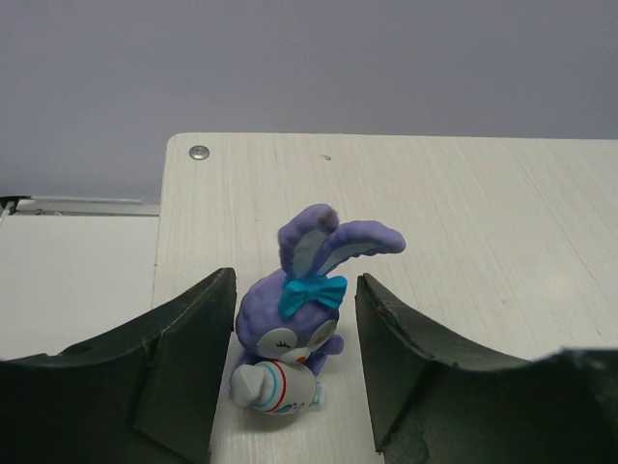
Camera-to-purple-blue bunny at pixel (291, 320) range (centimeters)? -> 12.1
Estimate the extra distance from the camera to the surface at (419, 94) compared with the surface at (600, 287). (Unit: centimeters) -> 28.9
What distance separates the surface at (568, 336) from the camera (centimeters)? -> 19.1
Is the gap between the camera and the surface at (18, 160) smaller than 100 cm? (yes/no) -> yes
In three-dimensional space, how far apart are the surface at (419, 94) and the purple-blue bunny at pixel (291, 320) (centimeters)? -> 46.4
